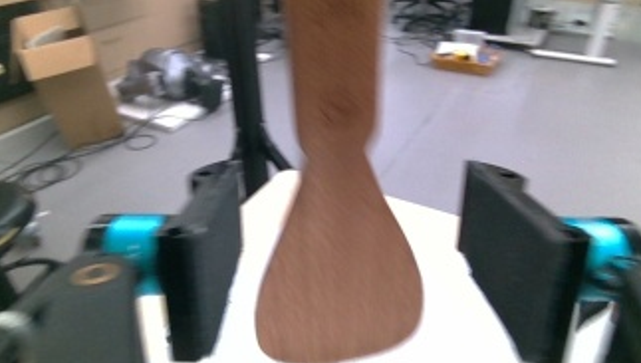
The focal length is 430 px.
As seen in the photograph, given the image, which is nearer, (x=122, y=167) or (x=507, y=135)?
(x=122, y=167)

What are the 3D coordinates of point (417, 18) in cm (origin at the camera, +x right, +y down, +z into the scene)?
(90.0, -151.2, 398.3)

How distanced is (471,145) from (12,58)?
2.38 m

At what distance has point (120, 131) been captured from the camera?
2188 millimetres

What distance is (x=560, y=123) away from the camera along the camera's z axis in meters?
2.22

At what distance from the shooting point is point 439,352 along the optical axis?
0.44m

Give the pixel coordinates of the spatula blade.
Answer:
[340,233]

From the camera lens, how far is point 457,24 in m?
3.52

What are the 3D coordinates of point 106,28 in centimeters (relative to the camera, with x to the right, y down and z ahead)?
(-129.6, -92.5, 254.1)

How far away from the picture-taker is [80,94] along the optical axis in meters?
1.97

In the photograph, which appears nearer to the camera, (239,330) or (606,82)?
(239,330)

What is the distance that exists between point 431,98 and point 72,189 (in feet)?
6.33

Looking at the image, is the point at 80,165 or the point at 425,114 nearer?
the point at 80,165

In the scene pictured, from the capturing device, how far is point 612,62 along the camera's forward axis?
2.95 m

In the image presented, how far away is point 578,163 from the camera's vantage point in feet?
6.25

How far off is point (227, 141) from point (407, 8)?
2.89m

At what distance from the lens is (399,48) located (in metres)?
3.34

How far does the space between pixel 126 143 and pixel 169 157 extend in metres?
0.30
